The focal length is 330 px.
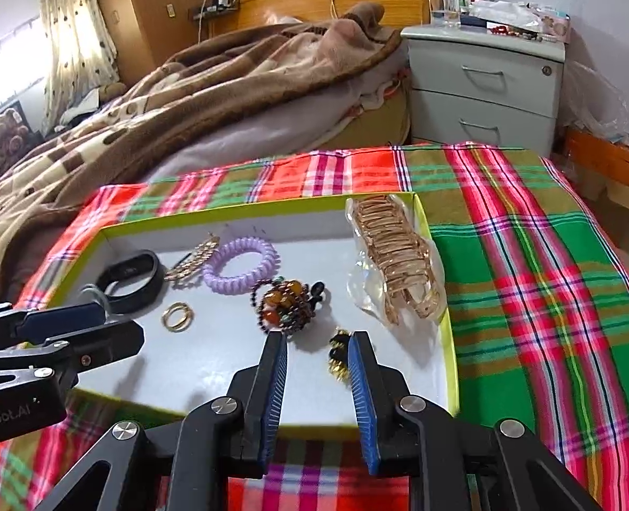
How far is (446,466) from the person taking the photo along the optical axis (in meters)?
0.053

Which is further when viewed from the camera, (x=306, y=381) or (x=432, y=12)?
(x=432, y=12)

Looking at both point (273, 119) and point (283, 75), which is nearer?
point (273, 119)

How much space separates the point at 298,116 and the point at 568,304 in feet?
1.804

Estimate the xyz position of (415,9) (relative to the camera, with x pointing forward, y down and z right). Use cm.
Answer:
(86.9, -85.5, 34.9)

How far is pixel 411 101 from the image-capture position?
0.772m

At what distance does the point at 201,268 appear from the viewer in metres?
0.234

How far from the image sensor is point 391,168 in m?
0.290

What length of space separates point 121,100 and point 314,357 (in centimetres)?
134.4

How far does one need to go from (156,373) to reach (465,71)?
2.637 feet

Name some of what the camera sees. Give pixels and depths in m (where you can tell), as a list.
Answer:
- bagged gold chain (395,259)
- gold hair clip (192,259): 0.231 m
- purple coil hair tie (240,265)
- dark bead bracelet (285,307)
- gold ring (178,317)
- black wristband (130,281): 0.242 m

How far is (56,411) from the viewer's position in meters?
0.077

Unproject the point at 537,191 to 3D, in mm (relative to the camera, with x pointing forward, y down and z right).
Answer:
(237, -57, 196)

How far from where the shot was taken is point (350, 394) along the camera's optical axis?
15.2cm

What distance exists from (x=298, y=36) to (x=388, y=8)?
14.99 inches

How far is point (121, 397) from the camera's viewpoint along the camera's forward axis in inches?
6.48

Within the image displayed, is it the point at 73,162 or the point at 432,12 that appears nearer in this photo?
the point at 432,12

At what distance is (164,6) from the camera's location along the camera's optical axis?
1.362m
